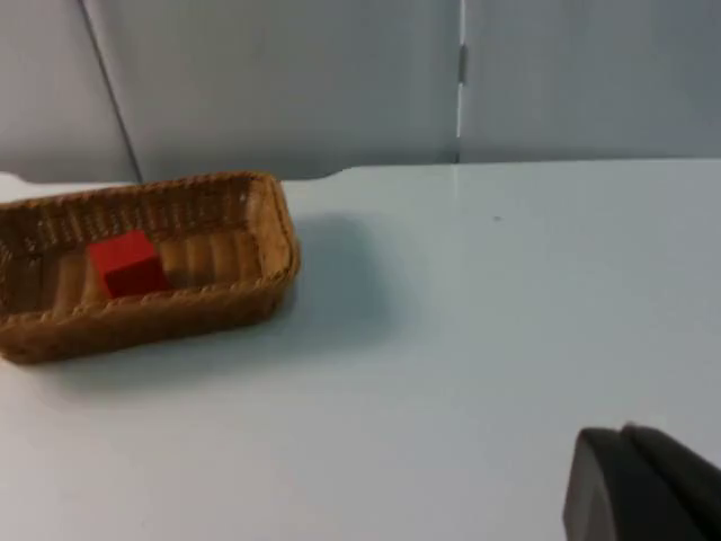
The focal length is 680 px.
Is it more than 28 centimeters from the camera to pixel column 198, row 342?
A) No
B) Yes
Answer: B) Yes
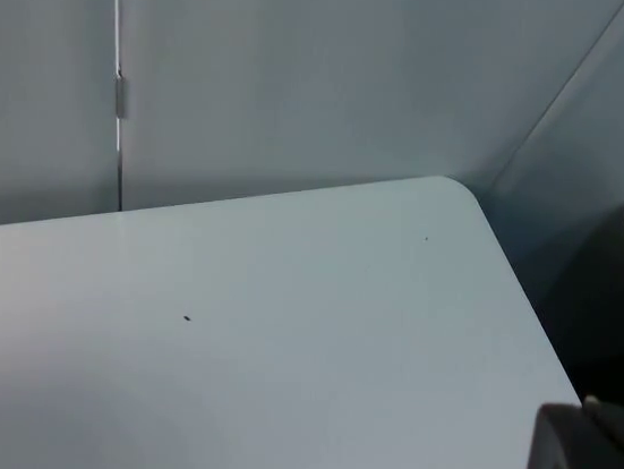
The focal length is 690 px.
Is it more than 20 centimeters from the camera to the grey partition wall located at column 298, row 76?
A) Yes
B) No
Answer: A) Yes
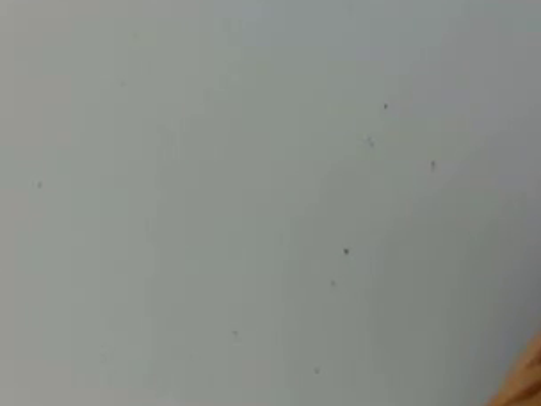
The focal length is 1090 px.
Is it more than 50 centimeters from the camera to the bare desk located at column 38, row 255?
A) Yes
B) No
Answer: B) No
